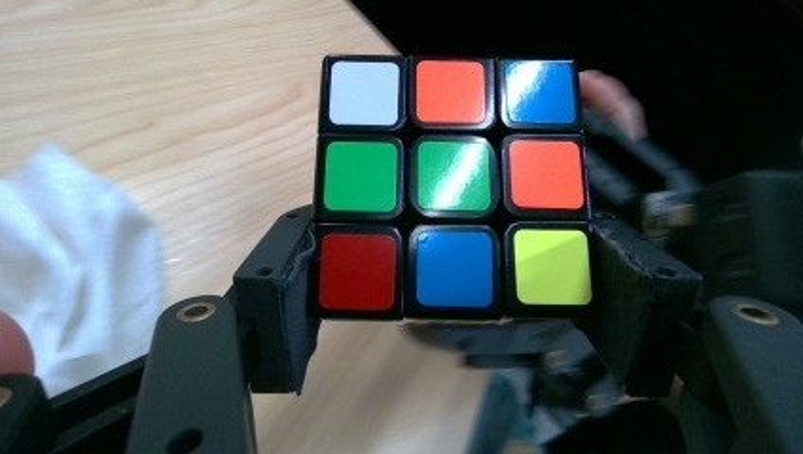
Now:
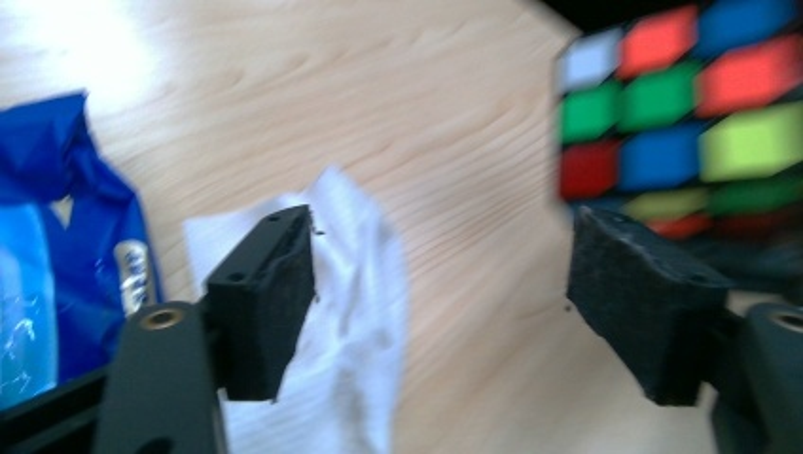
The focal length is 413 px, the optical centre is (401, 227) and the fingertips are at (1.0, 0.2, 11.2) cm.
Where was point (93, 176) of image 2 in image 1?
out of view
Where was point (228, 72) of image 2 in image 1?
out of view
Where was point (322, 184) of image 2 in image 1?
[39, 167]
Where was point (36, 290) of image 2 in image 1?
out of view
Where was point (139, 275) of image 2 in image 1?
out of view
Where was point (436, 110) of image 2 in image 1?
[216, 88]
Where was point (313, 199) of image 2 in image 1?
[26, 184]
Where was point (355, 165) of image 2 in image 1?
[102, 143]
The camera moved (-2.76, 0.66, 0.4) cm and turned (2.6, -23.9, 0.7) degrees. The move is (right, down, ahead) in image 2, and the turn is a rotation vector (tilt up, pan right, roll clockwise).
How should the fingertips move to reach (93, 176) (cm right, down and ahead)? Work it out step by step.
Same point in image 1: out of view, so can't triangulate
Depth by eye ≈ 15.3 cm
Right of the camera = (x − centre x) × depth / focal length = (93 − 401) × 15.3 / 413 = -11.4 cm
Down from the camera = (y − centre y) × depth / focal length = (176 − 227) × 15.3 / 413 = -1.9 cm
Offset = (right, down, depth) − fingertips = (-11.4, -1.9, 15.3) − (1.0, 0.2, 11.2) = (-12.4, -2.1, 4.1) cm
Between the fingers? no
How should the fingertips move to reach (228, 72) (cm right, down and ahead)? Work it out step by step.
Same point in image 1: out of view, so can't triangulate
Depth by eye ≈ 25.5 cm
Right of the camera = (x − centre x) × depth / focal length = (228 − 401) × 25.5 / 413 = -10.7 cm
Down from the camera = (y − centre y) × depth / focal length = (72 − 227) × 25.5 / 413 = -9.6 cm
Offset = (right, down, depth) − fingertips = (-10.7, -9.6, 25.5) − (1.0, 0.2, 11.2) = (-11.7, -9.8, 14.3) cm
Between the fingers? no
